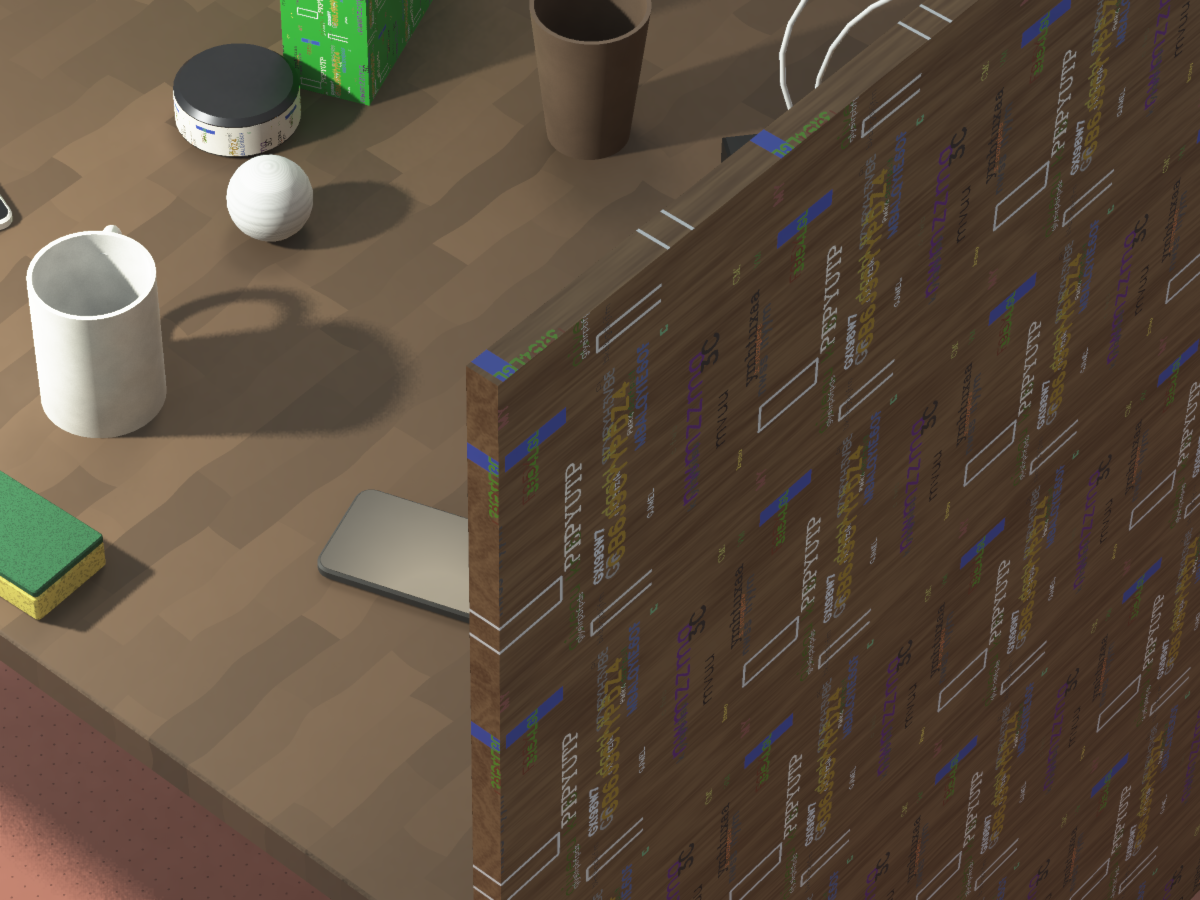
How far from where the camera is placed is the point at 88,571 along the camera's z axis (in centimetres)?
244.4

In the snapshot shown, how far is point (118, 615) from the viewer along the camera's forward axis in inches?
95.71

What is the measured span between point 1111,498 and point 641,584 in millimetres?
573

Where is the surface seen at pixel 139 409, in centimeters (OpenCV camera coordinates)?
(-28.9, -2.5, 252.8)

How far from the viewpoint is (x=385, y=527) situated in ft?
8.112

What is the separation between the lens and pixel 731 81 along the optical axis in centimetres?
277.7

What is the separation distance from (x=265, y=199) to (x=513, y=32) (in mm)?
278

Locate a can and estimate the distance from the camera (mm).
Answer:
(237, 100), 2703 mm

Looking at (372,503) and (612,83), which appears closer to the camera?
(372,503)

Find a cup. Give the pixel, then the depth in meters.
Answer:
(589, 71), 2.650 meters

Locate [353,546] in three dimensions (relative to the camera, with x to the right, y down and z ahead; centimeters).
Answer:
(-15.0, 5.9, 246.1)

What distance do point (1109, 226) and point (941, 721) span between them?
36.3 centimetres

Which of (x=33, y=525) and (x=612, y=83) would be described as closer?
(x=33, y=525)

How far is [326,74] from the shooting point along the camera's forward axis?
2746mm

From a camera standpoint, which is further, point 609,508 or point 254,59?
point 254,59

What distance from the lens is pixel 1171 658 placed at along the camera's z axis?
283.8 centimetres

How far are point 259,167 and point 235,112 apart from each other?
8.3 centimetres

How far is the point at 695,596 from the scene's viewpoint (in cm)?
216.2

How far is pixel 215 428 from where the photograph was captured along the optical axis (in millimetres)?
2540
